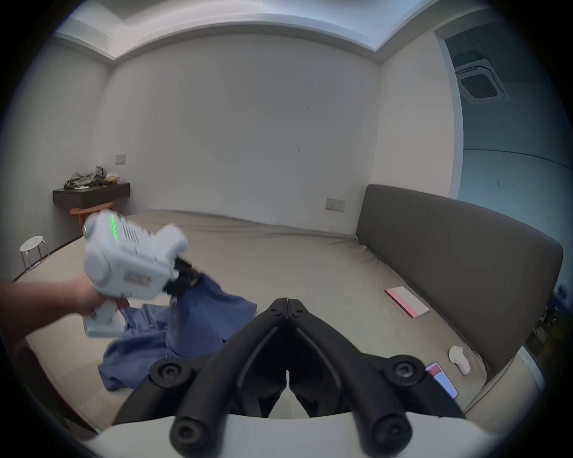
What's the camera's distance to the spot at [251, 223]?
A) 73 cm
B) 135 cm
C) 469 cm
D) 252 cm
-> B
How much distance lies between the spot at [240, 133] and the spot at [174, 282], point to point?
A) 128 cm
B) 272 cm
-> A
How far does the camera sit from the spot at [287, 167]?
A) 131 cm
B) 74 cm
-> A
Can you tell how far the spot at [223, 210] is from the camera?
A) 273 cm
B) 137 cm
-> B
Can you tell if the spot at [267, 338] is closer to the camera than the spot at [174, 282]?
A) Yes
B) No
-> A
